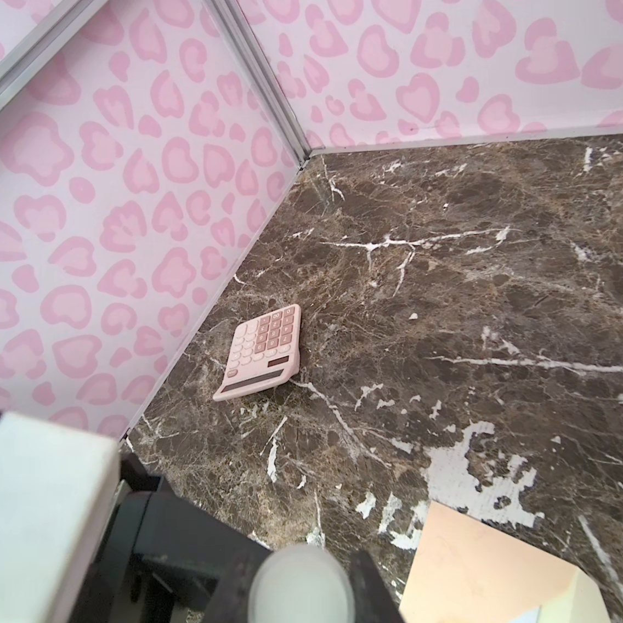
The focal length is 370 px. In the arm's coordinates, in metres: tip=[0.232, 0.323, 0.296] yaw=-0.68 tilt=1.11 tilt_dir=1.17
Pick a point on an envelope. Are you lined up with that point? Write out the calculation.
Envelope: pixel (494, 597)
Spot straight below the gripper: (295, 541)
Error right in the picture: about 0.014 m
Error up in the picture: about -0.019 m
Picture right, in the arm's axes = (cos(yaw), sin(yaw)) = (cos(-0.68), sin(-0.68)) = (0.778, -0.629)
Picture up, in the arm's axes = (-sin(yaw), cos(yaw)) = (0.629, 0.778)
Move = error right * picture right + error up * picture up = 0.014 * (0.778, -0.629) + (-0.019) * (0.629, 0.778) = (-0.001, -0.024) m
New position = tip + move = (0.232, 0.323) + (-0.001, -0.024) = (0.231, 0.299) m
Length of the move = sqrt((-0.001)^2 + (-0.024)^2) = 0.024 m
Lined up (within 0.02 m)? 0.024 >= 0.02, so no
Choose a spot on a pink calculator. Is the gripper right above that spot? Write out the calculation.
Pink calculator: pixel (264, 350)
Spot straight below the gripper: (295, 541)
Error right in the picture: about -0.211 m
Error up in the picture: about 0.251 m
Picture right, in the arm's axes = (cos(yaw), sin(yaw)) = (cos(-0.68), sin(-0.68)) = (0.778, -0.629)
Picture up, in the arm's axes = (-sin(yaw), cos(yaw)) = (0.629, 0.778)
Move = error right * picture right + error up * picture up = -0.211 * (0.778, -0.629) + 0.251 * (0.629, 0.778) = (-0.006, 0.328) m
New position = tip + move = (0.232, 0.323) + (-0.006, 0.328) = (0.226, 0.651) m
Length of the move = sqrt((-0.006)^2 + 0.328^2) = 0.328 m
Lined up (within 0.02 m)? 0.328 >= 0.02, so no
